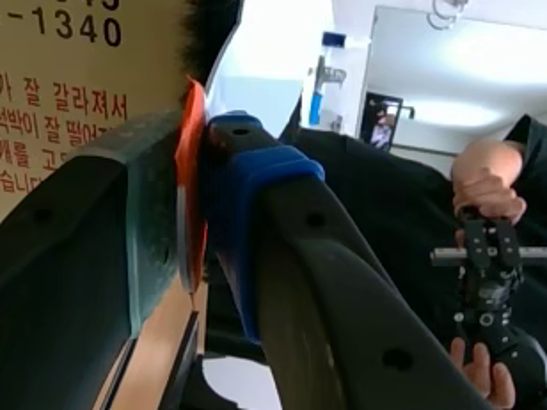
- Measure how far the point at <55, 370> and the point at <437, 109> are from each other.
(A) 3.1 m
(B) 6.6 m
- A
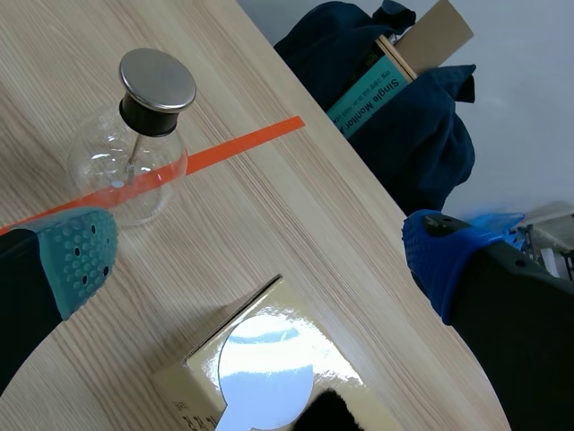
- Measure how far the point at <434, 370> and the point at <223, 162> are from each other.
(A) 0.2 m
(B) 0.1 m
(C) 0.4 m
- C
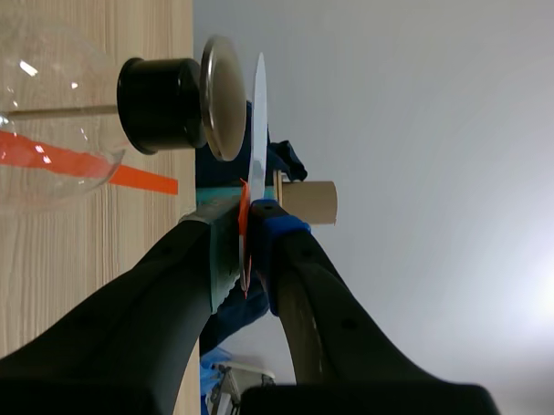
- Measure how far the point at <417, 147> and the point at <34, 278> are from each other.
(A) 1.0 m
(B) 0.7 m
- A
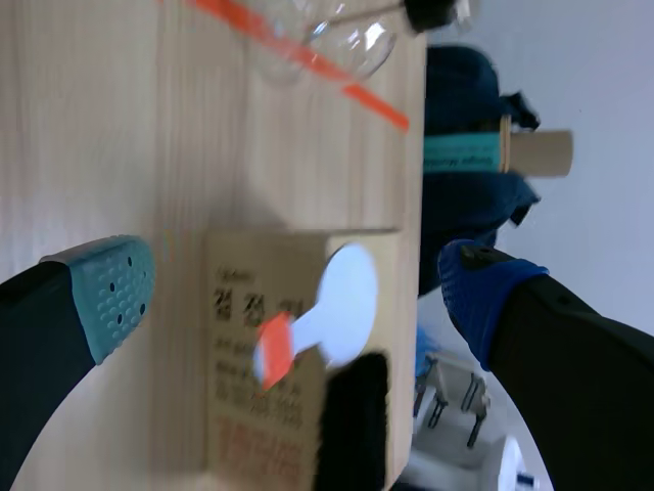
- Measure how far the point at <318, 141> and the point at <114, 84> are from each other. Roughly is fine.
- 0.2 m
